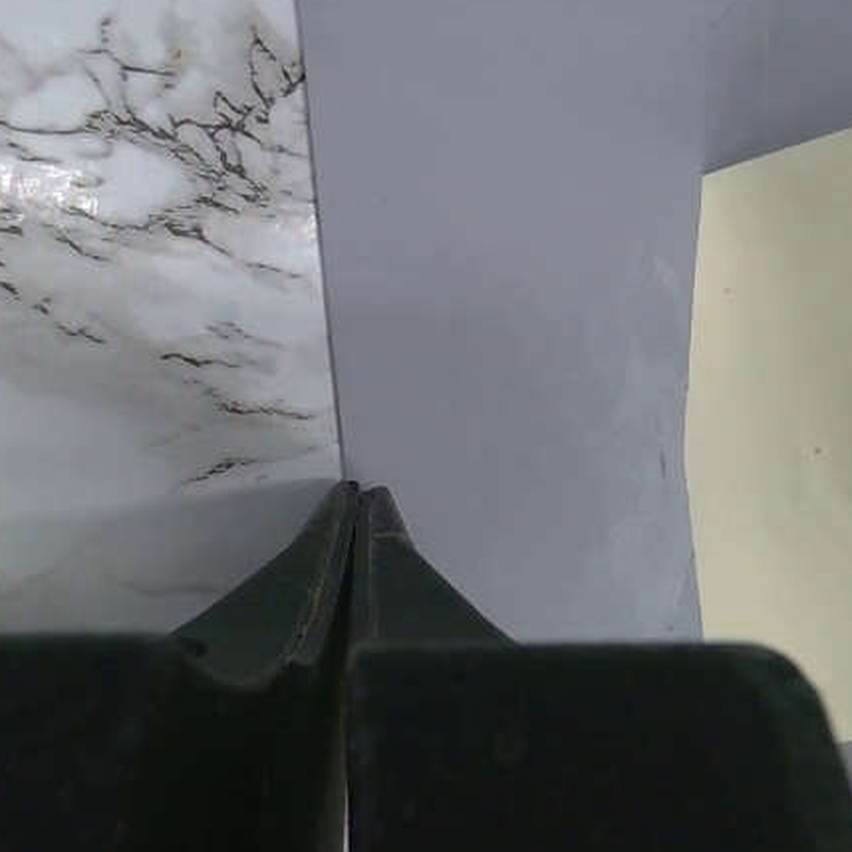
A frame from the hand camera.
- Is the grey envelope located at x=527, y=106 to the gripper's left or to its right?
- right
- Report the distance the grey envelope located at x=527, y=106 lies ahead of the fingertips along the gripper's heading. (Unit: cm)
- 6.6 centimeters
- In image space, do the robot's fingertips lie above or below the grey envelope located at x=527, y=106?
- below
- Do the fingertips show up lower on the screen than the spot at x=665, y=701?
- no
